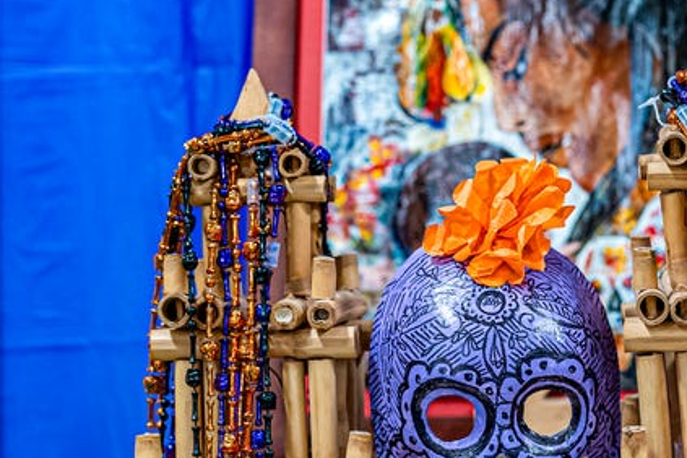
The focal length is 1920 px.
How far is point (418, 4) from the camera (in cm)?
143.2
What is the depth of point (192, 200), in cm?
115.3
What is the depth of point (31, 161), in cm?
144.2
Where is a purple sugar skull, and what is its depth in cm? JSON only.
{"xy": [502, 429], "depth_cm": 113.4}
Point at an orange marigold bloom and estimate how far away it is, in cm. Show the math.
Pixel: (502, 220)
Endpoints: (432, 255), (557, 174)
Span in pixels = √((557 - 432)² + (255 - 174)²) = 149 px
Physical span ≈ 8.8 cm
Distance from the camera = focal length · physical span / span in pixels = 1920 · 8.8 / 149 = 113.4 cm
